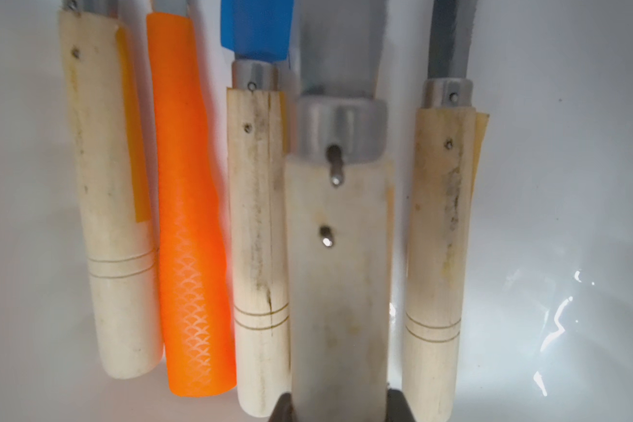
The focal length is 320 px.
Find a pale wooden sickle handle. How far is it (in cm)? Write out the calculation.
Position in the image: (103, 116)
Edges: (91, 13), (135, 376)
Size in pixels = sqrt((135 - 91)^2 + (376 - 13)^2) = 366 px
Physical size ≈ 12.9 cm
Depth = focal length * physical size / size in pixels = 320 * 12.9 / 366 = 11.3 cm
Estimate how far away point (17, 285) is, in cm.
10.6
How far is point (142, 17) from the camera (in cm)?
11.6
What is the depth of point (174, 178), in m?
0.12
